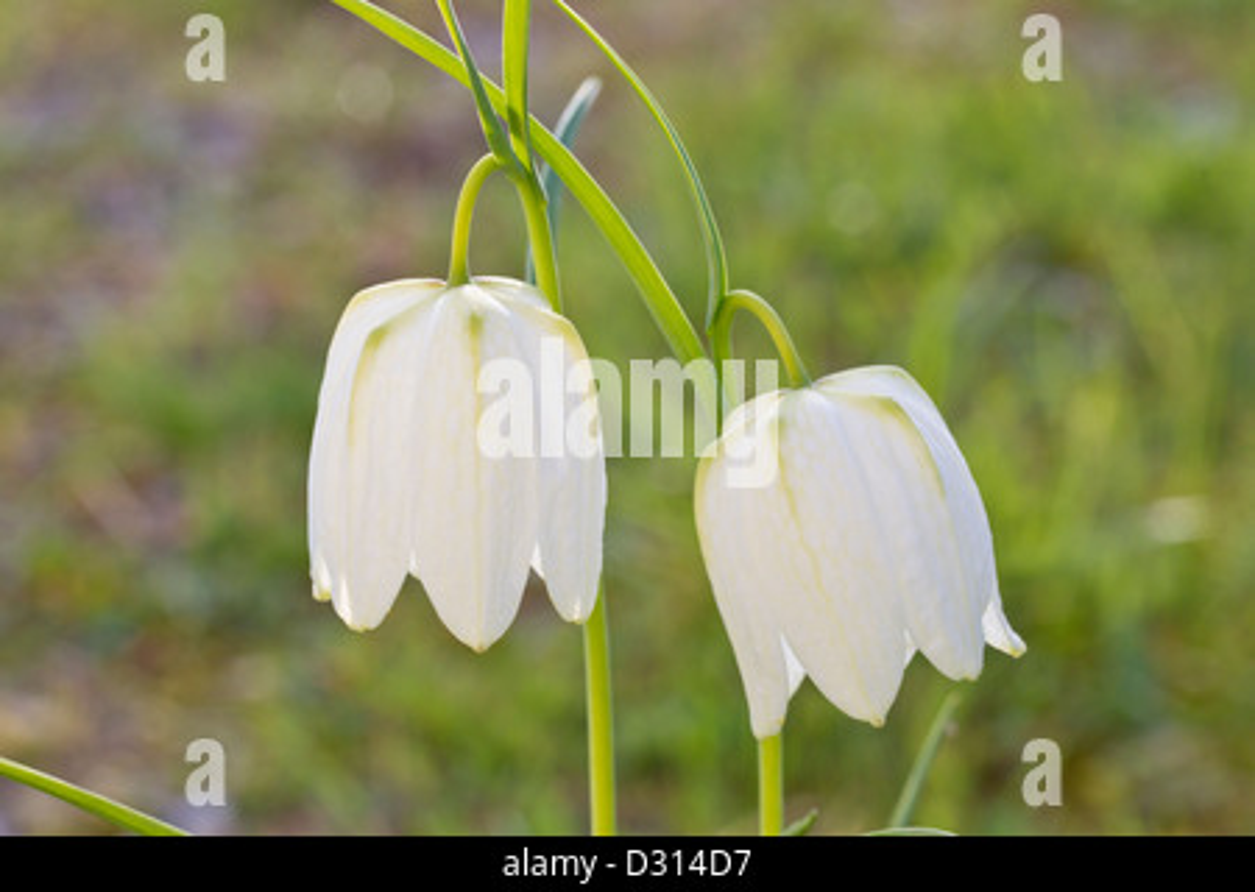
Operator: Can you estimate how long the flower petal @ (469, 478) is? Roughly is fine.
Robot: 0.04 m
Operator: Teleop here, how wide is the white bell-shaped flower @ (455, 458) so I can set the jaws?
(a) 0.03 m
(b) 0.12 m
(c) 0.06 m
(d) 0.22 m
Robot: a
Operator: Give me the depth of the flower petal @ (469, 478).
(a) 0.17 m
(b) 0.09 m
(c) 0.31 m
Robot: c
